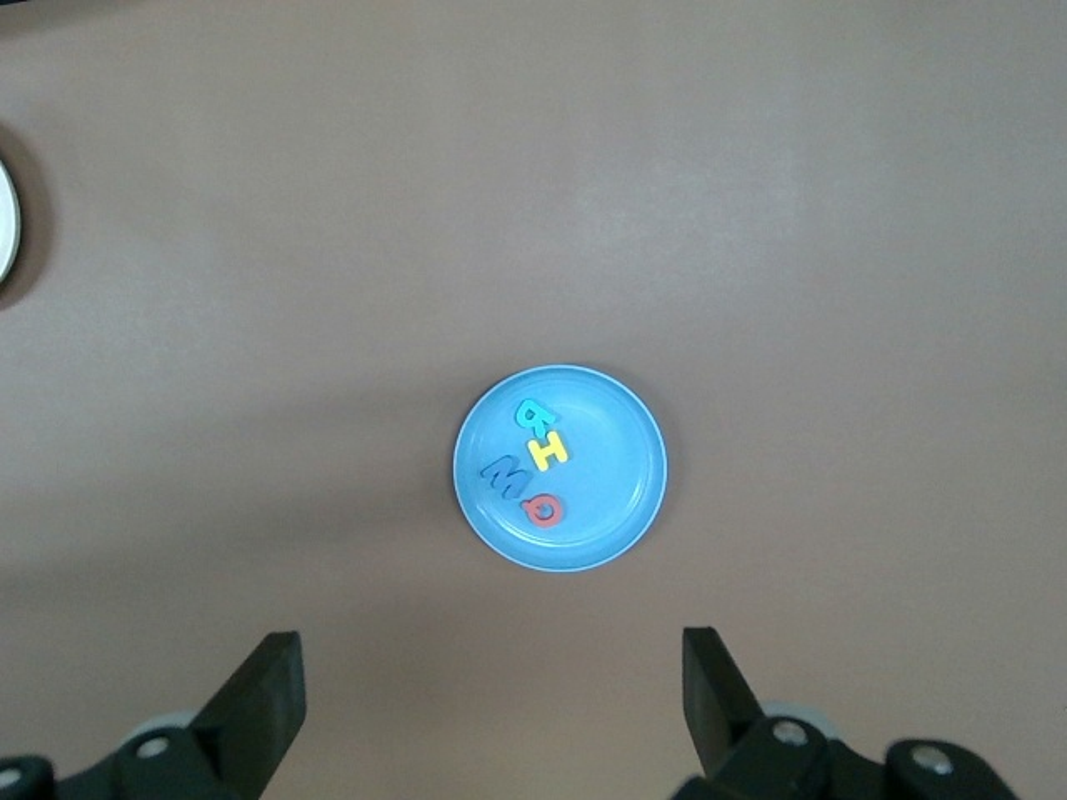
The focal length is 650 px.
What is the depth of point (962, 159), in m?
0.563
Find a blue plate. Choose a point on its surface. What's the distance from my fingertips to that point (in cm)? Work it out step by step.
Where the fingertips would meet: at (494, 637), depth ≈ 16.4 cm
Blue plate: at (561, 454), depth ≈ 61.2 cm
Ahead = object depth - fingertip depth = 61.2 - 16.4 = 44.8 cm
Right of the fingertips ≈ 3.3 cm
Down from the fingertips ≈ -1.1 cm
Total distance = √(ahead² + right² + down²) = √(44.8² + 3.3² + (-1.1)²) = 44.9 cm
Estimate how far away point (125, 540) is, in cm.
65.0
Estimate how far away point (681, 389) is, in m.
0.605
